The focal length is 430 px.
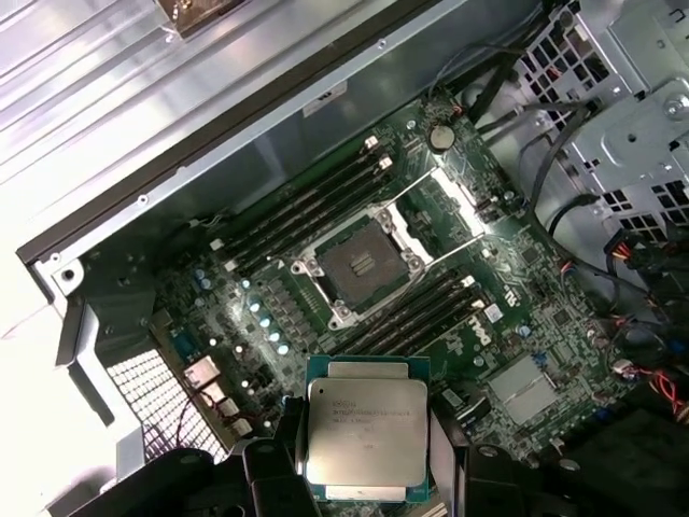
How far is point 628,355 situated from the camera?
35.8 centimetres

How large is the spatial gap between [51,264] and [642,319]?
16.54 inches

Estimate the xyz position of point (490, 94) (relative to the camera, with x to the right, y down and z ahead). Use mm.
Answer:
(128, -149, 367)

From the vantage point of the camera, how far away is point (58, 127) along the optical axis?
1.224 ft

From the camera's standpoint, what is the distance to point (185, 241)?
1.095 ft

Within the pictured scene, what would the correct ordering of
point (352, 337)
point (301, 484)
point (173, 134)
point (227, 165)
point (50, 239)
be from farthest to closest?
point (173, 134) → point (352, 337) → point (227, 165) → point (50, 239) → point (301, 484)

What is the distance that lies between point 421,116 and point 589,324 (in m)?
0.225

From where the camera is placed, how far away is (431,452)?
0.143 metres

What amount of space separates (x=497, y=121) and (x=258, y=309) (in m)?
0.262

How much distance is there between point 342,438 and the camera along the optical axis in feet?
0.481

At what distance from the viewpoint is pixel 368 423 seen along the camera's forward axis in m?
0.147

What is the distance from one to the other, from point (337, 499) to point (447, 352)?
224mm

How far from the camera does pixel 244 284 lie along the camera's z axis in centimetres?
34.4

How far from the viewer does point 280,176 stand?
13.19 inches

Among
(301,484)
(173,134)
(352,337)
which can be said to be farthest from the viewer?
(173,134)

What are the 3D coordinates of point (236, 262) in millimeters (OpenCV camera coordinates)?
(-84, -4, 336)

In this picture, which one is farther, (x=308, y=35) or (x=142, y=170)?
(x=308, y=35)

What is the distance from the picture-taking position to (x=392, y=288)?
35.2 cm

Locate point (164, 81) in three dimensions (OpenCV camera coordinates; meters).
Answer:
(-0.158, -0.164, 0.375)

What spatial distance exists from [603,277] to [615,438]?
123 millimetres

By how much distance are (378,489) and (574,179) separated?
340 millimetres

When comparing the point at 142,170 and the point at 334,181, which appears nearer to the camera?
the point at 142,170

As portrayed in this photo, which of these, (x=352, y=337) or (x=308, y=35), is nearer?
(x=352, y=337)
